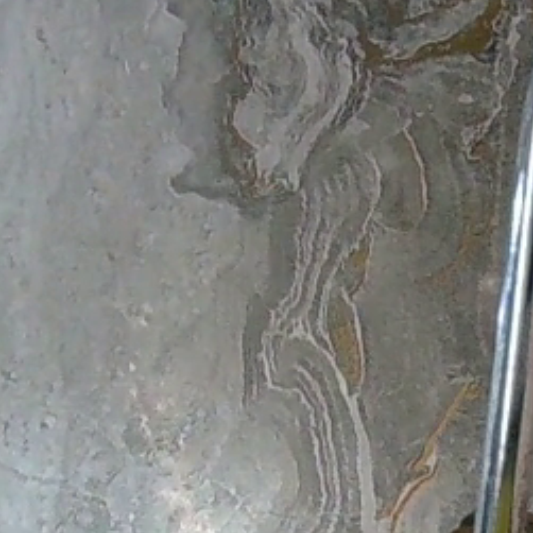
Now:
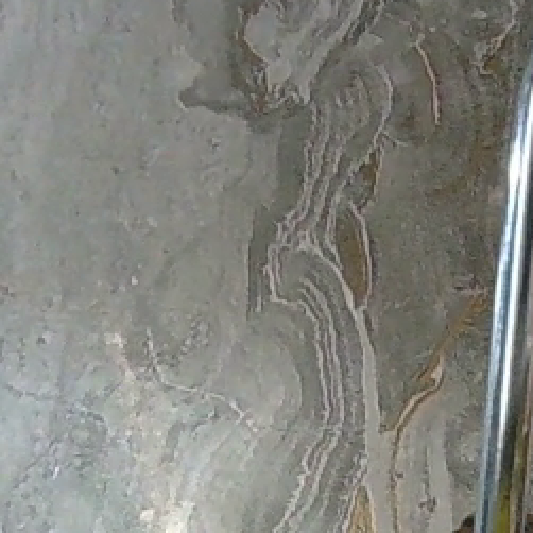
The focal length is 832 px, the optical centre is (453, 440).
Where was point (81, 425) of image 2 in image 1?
[85, 509]
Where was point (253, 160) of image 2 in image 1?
[245, 246]
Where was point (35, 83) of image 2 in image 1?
[29, 169]
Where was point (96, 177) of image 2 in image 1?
[92, 263]
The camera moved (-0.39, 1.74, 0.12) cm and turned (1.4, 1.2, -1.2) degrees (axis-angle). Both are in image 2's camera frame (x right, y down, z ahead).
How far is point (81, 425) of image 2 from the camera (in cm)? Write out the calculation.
Match in image 1: (85, 509)
Lens distortion: small
Without the rotation = (85, 509) rotated by (-1.4, -1.2, 1.2) degrees = (62, 522)
Disparity in y = 522 - 425 = 97 px
Pixels from centre = 522 - 440 = 82 px
Depth = (focal length * move down - pixels from centre * move ahead) / disparity = (832 * 1.74 - 82 * 0.12) / 97 = (1447.68 - 9.84) / 97 = 1437.84 / 97 = 14.8 cm
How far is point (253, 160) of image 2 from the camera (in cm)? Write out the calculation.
Match in image 1: (245, 246)
Lens distortion: small
Without the rotation = (245, 246) rotated by (-1.4, -1.2, 1.2) degrees = (231, 262)
Disparity in y = 262 - 160 = 102 px
Pixels from centre = 262 - 440 = -178 px
Depth = (focal length * move down - pixels from centre * move ahead) / disparity = (832 * 1.74 - (-178) * 0.12) / 102 = (1447.68 - (-21.36)) / 102 = 1469.04 / 102 = 14.4 cm
